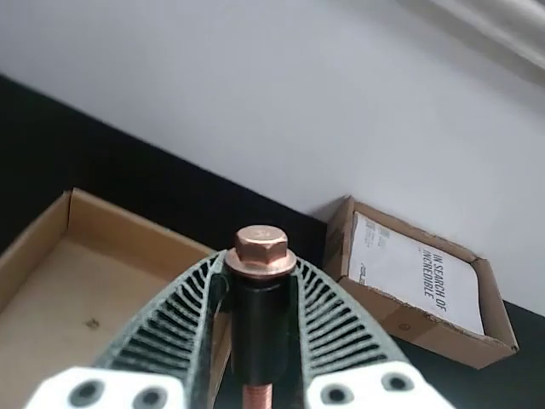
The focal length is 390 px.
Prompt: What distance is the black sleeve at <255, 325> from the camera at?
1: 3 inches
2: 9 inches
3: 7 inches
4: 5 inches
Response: 4: 5 inches

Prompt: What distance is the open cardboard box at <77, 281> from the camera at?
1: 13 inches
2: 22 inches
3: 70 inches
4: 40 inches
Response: 1: 13 inches

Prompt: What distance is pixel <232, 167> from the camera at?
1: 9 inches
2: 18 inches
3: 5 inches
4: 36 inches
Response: 2: 18 inches

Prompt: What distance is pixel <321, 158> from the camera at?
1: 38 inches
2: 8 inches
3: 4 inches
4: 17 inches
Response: 4: 17 inches

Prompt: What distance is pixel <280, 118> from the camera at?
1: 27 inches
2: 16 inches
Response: 2: 16 inches

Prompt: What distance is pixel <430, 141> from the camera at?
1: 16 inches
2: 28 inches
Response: 1: 16 inches

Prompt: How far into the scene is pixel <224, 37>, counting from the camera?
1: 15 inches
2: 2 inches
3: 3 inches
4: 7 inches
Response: 1: 15 inches

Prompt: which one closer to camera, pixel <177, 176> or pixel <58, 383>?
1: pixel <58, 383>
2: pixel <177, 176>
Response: 1: pixel <58, 383>

